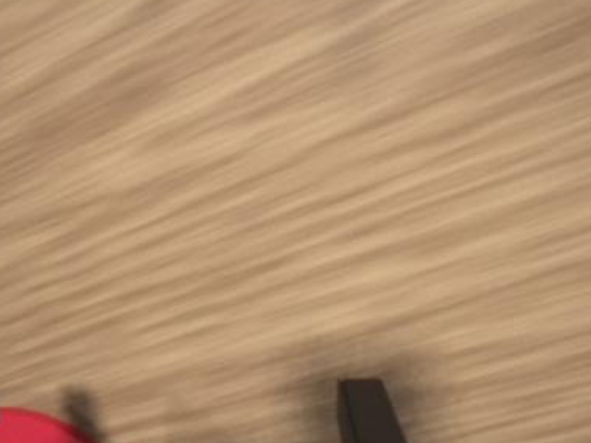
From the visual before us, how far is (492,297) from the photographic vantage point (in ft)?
0.491

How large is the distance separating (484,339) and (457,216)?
43 millimetres

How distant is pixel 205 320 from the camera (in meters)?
0.163

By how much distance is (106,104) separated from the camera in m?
0.147

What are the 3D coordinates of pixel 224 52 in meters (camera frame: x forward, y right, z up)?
(0.139, -0.021, 0.050)

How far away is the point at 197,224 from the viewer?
15.4cm

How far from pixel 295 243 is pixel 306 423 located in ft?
0.223

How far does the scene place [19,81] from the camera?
0.148m

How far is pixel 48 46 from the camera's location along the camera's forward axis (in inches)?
5.69

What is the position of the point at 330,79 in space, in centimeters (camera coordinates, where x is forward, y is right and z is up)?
(13.8, 1.0, 4.1)

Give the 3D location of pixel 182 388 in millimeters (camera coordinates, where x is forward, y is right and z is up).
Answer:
(172, -42, -61)

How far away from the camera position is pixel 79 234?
0.160 metres

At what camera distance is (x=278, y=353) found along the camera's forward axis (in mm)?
163

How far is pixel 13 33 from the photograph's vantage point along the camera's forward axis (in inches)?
5.70
